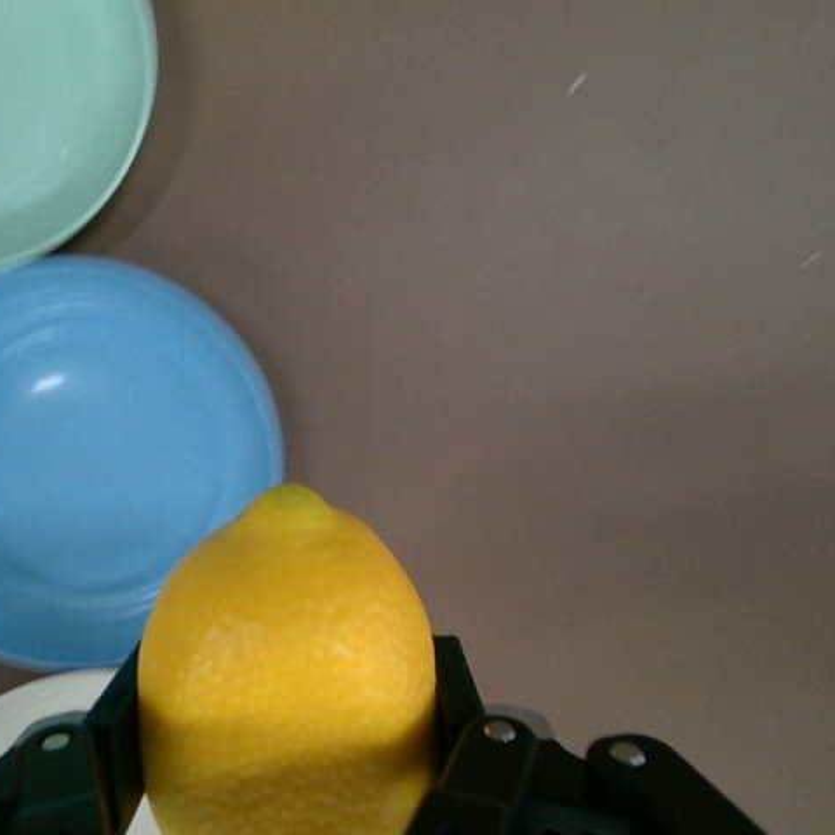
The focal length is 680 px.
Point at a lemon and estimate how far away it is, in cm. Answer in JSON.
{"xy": [286, 679], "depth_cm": 11.3}
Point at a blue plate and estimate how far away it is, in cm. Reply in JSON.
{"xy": [68, 421], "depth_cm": 33.4}
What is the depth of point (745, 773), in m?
0.38
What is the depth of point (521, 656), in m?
0.37
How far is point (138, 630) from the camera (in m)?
0.33
